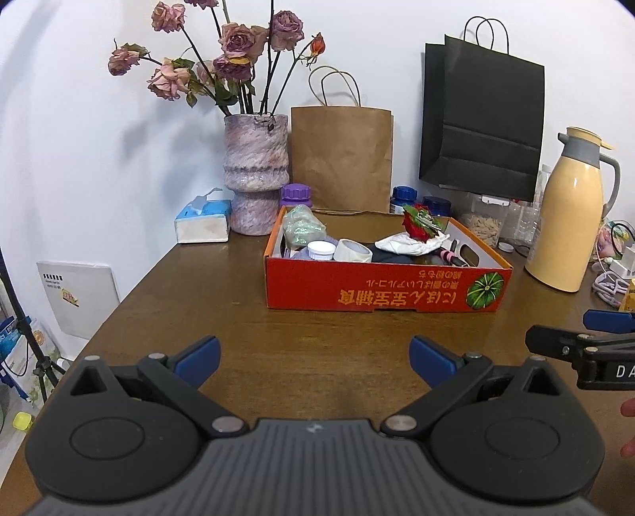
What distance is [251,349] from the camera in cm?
29.6

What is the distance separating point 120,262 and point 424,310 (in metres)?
0.815

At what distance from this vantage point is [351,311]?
0.364m

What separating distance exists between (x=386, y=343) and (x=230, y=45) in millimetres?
465

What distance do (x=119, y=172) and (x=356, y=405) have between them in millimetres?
767

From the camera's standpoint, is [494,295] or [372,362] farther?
[494,295]

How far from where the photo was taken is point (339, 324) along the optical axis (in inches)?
13.45

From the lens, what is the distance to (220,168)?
635mm

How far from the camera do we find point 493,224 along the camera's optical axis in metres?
0.572

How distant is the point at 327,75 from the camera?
1.769 ft

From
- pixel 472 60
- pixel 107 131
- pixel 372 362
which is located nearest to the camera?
pixel 372 362

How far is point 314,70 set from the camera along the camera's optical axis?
1.756 feet

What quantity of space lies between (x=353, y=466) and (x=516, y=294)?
500 mm

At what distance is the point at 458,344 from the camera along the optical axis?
0.309 metres

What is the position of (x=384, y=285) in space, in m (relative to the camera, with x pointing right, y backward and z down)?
(0.081, -0.342, 0.024)

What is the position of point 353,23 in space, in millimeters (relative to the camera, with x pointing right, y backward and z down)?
(83, -481, -525)

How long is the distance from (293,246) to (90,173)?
657 mm

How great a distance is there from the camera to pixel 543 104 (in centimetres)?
42.2

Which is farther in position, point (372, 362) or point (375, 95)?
point (375, 95)

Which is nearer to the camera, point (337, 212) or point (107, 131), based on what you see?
point (337, 212)

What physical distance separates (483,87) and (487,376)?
1.985 ft

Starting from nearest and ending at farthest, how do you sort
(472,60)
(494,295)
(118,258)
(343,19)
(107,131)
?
1. (494,295)
2. (472,60)
3. (343,19)
4. (107,131)
5. (118,258)

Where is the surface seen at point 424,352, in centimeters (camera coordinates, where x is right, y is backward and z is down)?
(4.8, -12.1, 3.9)
